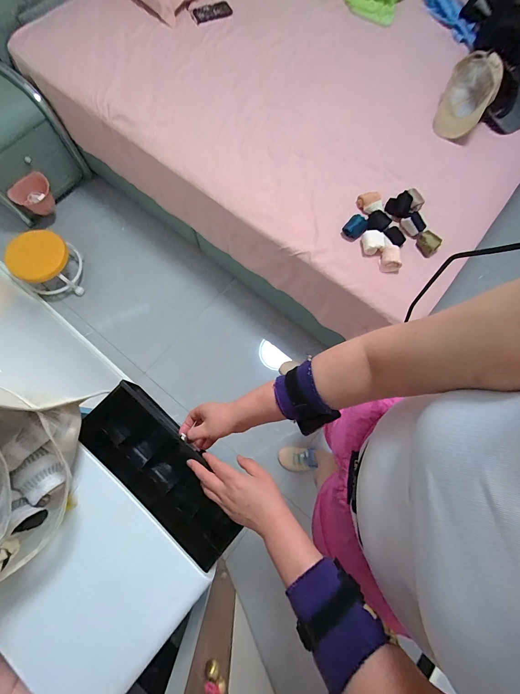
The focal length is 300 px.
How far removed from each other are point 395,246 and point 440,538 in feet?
2.822

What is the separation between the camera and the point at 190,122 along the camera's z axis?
106.5 centimetres

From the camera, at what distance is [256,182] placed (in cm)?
104.0

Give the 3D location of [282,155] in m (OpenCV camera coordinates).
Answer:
(0.077, -0.656, 1.027)

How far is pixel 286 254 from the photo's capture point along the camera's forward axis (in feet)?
3.290

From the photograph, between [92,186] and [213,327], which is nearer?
[213,327]

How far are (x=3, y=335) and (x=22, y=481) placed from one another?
0.978 meters

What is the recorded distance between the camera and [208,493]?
448 millimetres

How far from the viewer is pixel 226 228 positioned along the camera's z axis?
1.138 meters

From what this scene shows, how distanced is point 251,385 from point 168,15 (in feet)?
5.606

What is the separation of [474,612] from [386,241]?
0.895 m

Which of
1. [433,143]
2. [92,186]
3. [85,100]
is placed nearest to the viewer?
[433,143]

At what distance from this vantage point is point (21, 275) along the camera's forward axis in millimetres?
1327

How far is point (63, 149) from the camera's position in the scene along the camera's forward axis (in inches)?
58.92

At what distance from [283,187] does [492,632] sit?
3.634 ft

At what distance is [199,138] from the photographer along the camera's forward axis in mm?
1059

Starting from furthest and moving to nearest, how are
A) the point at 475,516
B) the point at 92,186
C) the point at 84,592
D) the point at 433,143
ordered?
1. the point at 92,186
2. the point at 433,143
3. the point at 84,592
4. the point at 475,516

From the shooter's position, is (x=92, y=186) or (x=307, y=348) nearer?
(x=307, y=348)

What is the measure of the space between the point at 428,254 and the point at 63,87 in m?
1.494

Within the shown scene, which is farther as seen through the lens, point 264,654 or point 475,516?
point 264,654

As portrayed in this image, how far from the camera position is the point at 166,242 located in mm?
1531

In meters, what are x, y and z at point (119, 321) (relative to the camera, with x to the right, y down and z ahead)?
(-0.700, -0.128, 1.488)

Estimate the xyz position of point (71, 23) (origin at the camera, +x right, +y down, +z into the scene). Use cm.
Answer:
(-73.2, -125.9, 116.5)
